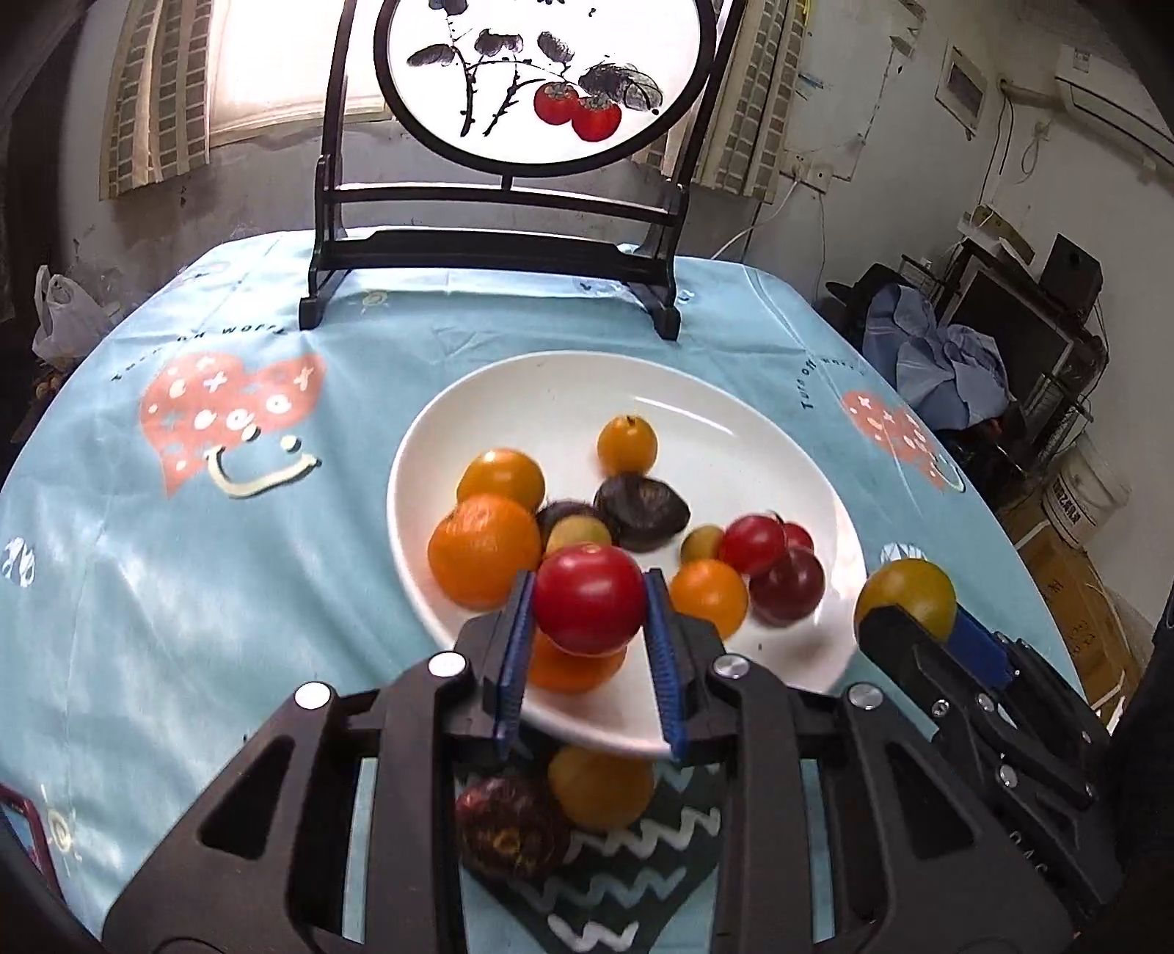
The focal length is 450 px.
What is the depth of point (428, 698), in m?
0.068
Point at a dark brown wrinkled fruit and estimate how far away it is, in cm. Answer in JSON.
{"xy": [646, 511], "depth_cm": 21.9}
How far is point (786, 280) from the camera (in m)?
1.142
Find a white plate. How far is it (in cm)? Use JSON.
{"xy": [731, 465], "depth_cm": 29.5}
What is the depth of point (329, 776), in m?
0.051
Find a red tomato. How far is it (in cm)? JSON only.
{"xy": [588, 588], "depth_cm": 10.5}
